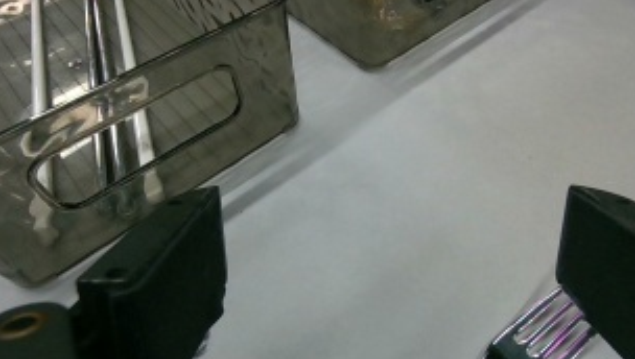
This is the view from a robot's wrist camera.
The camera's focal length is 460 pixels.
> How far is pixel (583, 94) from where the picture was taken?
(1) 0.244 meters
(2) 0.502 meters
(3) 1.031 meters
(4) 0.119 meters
1
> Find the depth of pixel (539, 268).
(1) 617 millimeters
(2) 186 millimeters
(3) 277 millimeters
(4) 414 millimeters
2
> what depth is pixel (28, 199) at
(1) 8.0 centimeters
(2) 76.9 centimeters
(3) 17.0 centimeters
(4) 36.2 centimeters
3
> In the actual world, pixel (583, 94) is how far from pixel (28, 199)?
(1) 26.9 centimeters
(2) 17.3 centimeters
1
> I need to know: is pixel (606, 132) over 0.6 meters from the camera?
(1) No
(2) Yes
1
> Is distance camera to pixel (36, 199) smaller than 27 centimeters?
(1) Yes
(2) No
1
